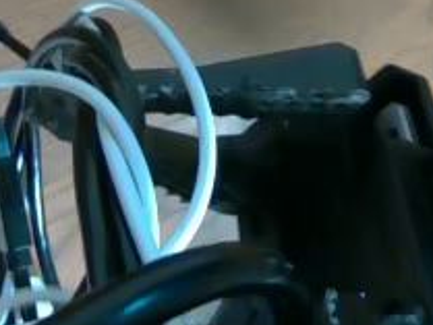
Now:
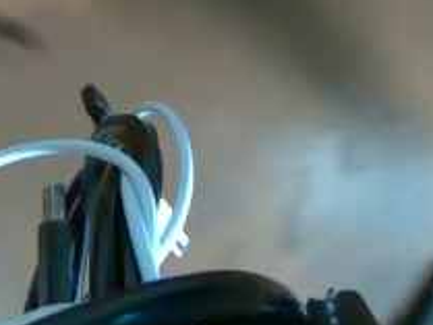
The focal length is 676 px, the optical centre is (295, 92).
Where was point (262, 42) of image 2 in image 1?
out of view
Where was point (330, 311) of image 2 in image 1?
on the gripper
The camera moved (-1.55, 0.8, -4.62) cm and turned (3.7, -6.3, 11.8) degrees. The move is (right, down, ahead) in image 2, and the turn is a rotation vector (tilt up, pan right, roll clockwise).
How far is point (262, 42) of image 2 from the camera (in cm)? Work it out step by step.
In image 1: out of view, so can't triangulate
Estimated depth ≈ 45.4 cm
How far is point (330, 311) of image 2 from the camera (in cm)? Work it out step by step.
In image 1: it moves with the camera, so can't triangulate
Estimated depth ≈ 8.8 cm
